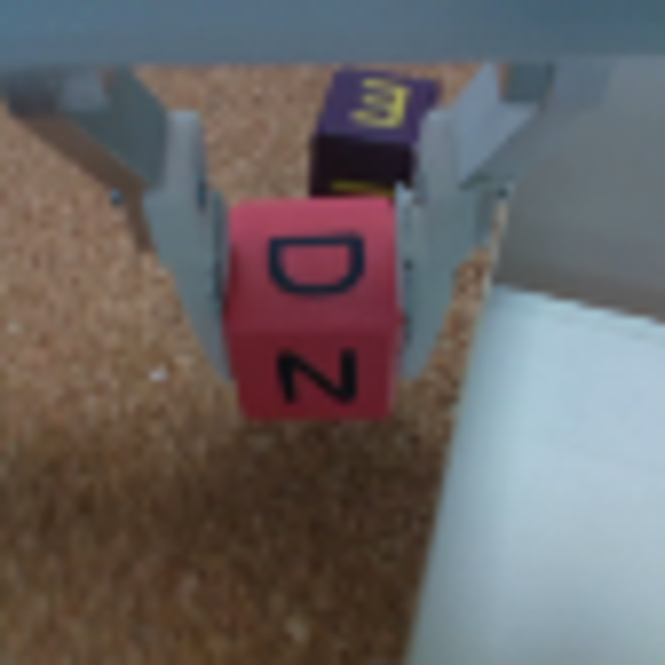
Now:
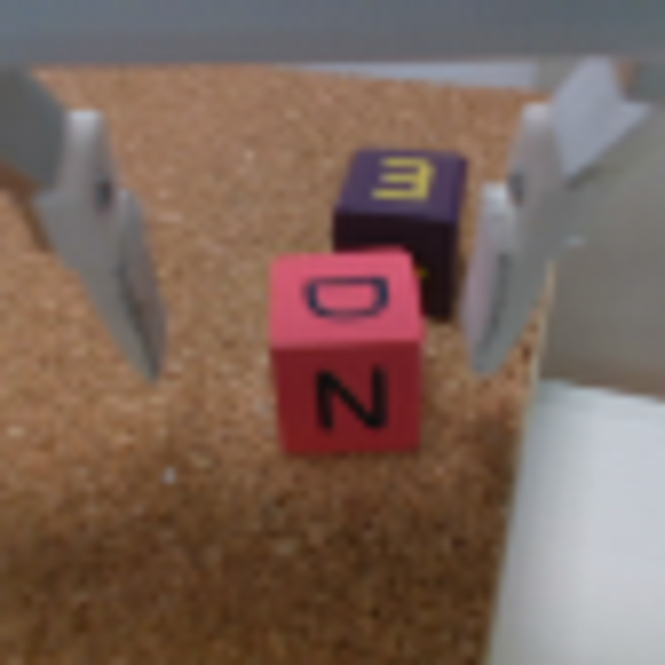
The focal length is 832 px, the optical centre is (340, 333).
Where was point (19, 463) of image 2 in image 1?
[19, 358]
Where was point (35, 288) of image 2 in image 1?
[21, 187]
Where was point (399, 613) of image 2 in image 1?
[361, 501]
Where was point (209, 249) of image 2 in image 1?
hidden
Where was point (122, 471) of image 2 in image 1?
[115, 369]
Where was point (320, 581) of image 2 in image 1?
[293, 472]
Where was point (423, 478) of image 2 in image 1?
hidden
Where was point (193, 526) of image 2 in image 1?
[181, 421]
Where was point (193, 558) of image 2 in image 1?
[182, 449]
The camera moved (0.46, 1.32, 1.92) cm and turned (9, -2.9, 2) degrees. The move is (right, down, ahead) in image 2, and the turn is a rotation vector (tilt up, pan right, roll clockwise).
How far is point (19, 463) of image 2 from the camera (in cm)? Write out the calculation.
Match in image 1: (19, 358)
Lens distortion: small
Corrected for the turn = (19, 358) rotated by (-9, 2.9, -2) degrees = (65, 499)
Shift in x = 65 − 19 = 46 px
Pixels from centre = 65 − 340 = -275 px
Depth = (focal length × move right − pixels from centre × move ahead) ÷ shift = (832 × 0.46 − (-275) × 1.92) ÷ 46 = (382.72 − (-528)) ÷ 46 = 910.72 ÷ 46 = 19.8 cm
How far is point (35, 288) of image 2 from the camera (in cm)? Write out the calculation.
Match in image 1: (21, 187)
Lens distortion: small
Corrected for the turn = (21, 187) rotated by (-9, 2.9, -2) degrees = (70, 331)
Shift in y = 331 − 288 = 43 px
Pixels from centre = 331 − 333 = -2 px
Depth = (focal length × move down − pixels from centre × move ahead) ÷ shift = (832 × 1.32 − (-2) × 1.92) ÷ 43 = (1098.24 − (-3.84)) ÷ 43 = 1102.08 ÷ 43 = 25.6 cm
